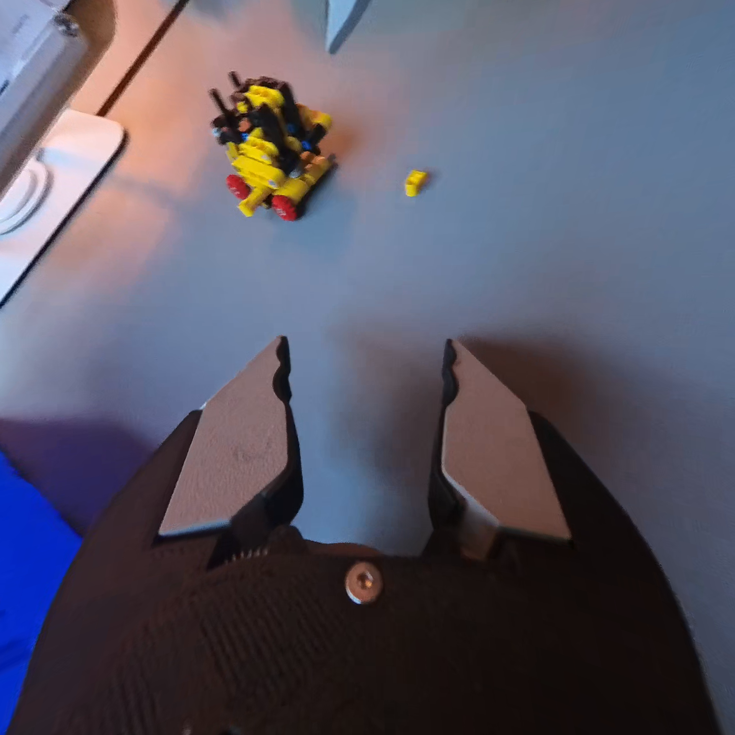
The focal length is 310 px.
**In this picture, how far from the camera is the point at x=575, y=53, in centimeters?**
19.2 centimeters

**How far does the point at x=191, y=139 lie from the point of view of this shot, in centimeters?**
26.9 centimeters

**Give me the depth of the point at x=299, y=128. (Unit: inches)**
7.2 inches

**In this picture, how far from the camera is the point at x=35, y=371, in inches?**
9.3 inches

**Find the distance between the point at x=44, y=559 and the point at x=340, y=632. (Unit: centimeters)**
19.8 centimeters

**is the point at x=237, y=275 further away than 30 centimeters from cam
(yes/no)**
No

